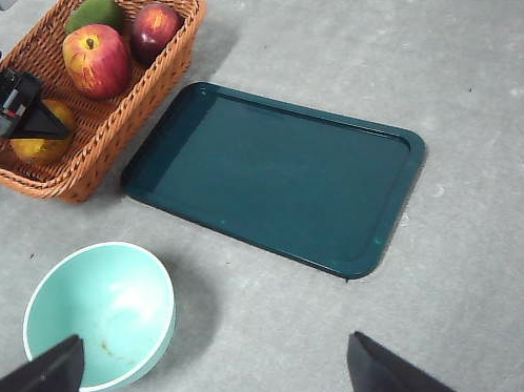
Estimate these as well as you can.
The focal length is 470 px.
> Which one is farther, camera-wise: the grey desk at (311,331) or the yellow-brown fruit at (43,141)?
the yellow-brown fruit
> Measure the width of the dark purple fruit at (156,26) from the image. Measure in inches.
2.4 inches
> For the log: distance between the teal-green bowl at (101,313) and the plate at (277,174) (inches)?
8.2 inches
